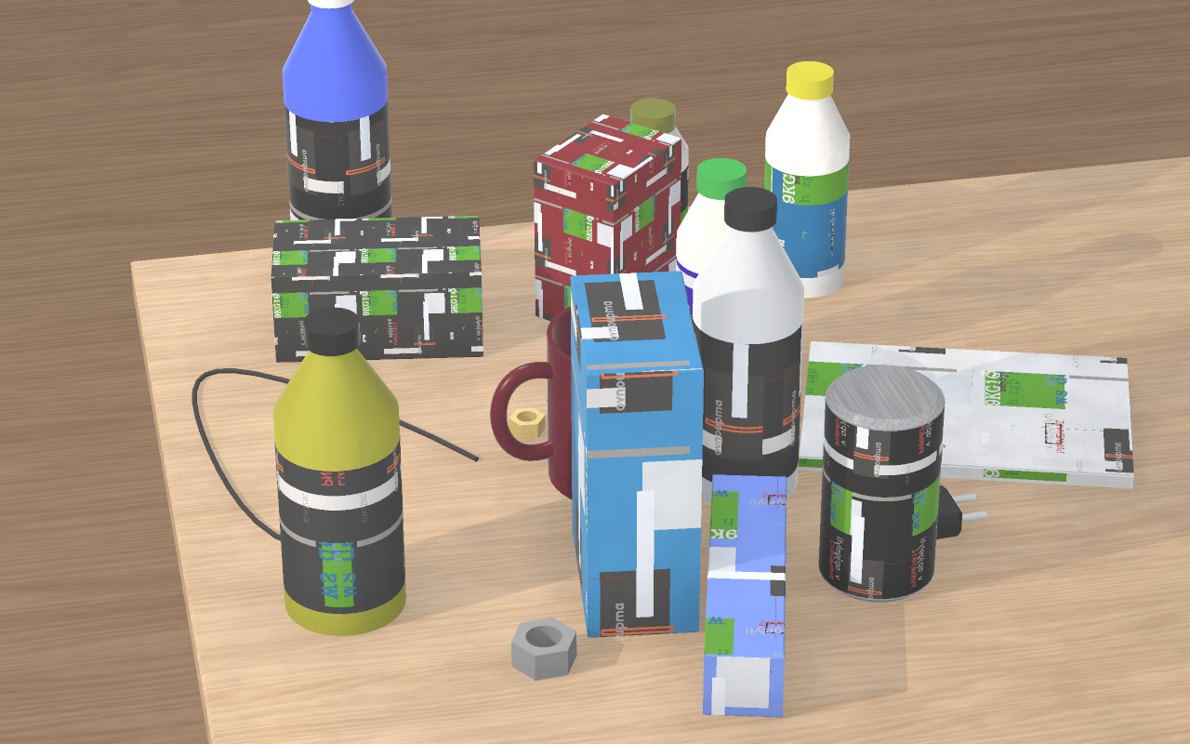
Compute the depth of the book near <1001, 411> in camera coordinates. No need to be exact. roughly 2.0m
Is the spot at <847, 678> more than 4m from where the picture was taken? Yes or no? no
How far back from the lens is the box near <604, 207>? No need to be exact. roughly 2.1m
